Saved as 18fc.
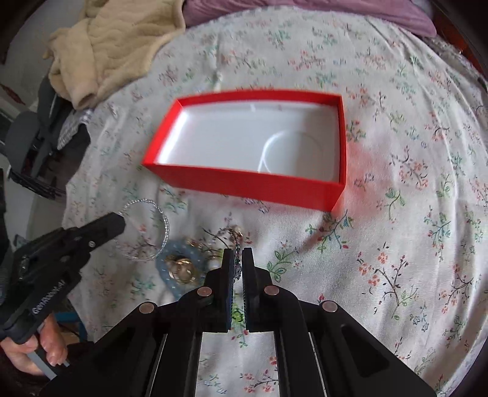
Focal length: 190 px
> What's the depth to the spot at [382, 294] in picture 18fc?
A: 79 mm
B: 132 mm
B
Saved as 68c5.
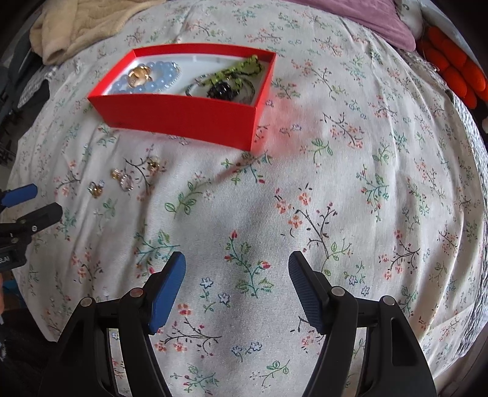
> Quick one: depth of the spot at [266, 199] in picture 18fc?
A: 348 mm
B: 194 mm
B
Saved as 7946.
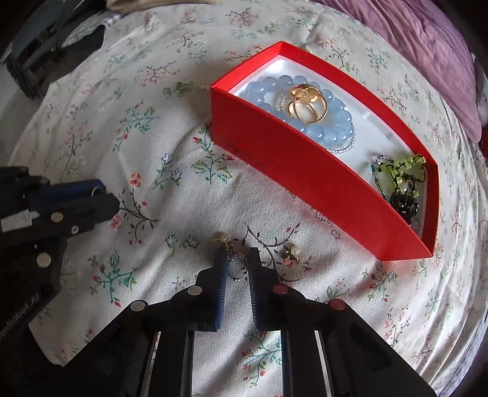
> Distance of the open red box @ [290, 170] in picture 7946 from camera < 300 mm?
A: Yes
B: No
A
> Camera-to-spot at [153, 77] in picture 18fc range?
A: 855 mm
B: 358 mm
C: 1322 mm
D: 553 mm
B
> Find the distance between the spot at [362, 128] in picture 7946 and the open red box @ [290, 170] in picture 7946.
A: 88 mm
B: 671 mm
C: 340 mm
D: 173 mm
A
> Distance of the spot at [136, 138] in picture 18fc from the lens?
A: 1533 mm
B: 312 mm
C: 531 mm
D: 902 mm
B
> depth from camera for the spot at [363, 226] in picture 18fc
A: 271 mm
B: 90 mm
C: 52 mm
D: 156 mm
D
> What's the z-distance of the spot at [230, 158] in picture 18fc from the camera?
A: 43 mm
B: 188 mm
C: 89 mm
B
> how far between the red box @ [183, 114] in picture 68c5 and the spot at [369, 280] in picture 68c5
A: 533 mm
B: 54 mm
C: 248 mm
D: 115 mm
C
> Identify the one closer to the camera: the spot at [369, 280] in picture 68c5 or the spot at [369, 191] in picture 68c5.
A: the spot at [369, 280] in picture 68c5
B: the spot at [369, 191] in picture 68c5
A
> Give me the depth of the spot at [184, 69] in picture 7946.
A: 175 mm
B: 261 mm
A
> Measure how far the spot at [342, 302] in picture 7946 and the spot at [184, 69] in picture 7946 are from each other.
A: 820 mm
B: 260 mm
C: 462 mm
B
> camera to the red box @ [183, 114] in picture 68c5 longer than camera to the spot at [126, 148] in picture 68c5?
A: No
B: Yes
A
